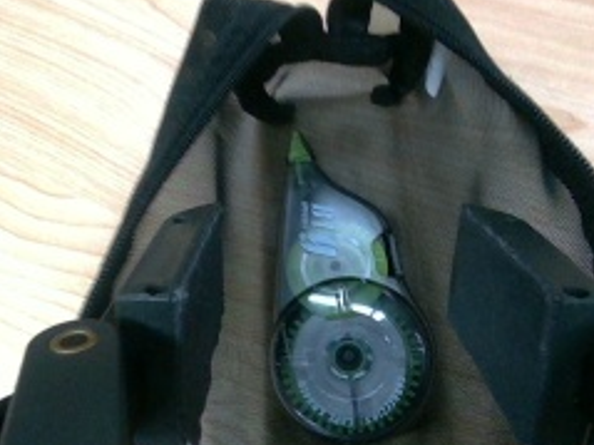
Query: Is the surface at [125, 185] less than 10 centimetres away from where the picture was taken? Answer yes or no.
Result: no
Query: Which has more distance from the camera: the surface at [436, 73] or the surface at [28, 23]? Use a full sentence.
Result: Looking at the surface at [28, 23] and the surface at [436, 73], the one further back is the surface at [28, 23].
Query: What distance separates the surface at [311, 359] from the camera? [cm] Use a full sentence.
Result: Seen from the camera, the surface at [311, 359] lies at a depth of 14.6 centimetres.
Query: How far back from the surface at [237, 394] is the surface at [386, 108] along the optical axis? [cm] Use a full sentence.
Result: Measured from the camera, the surface at [386, 108] sits behind the surface at [237, 394] by 2.6 centimetres.
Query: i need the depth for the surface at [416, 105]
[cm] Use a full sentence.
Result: The range from the camera to the surface at [416, 105] is 18.9 centimetres.
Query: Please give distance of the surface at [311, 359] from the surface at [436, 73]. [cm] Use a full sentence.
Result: Measured in 3D, the distance from the surface at [311, 359] to the surface at [436, 73] is 10.4 centimetres.
